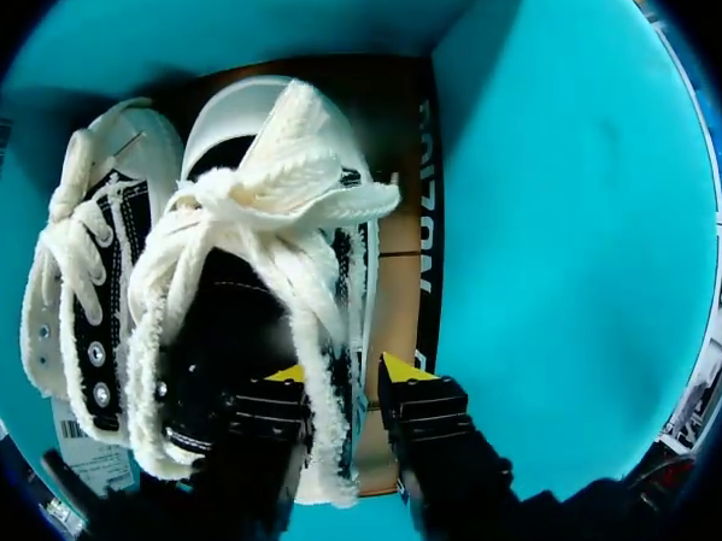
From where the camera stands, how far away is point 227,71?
11.4 cm

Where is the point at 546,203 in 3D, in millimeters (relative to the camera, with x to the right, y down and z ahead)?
(61, -22, 65)

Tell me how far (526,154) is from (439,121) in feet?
0.219

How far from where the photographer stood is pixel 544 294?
0.228ft

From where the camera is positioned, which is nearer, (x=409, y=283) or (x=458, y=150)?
(x=458, y=150)

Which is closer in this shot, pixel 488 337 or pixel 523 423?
pixel 523 423

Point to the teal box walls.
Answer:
[557,221]

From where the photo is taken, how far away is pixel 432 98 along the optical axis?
122mm

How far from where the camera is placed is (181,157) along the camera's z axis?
0.334 ft

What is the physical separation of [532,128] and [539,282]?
0.054 m

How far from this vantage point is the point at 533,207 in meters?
0.071

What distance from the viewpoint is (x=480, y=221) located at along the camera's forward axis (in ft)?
0.330

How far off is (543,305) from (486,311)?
31mm

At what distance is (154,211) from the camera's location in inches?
3.56

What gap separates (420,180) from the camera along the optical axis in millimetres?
146

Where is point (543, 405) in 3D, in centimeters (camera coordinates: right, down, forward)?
(6.5, 4.8, 6.4)

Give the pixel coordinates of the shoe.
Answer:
(245, 282)

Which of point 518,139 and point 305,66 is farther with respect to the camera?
point 305,66
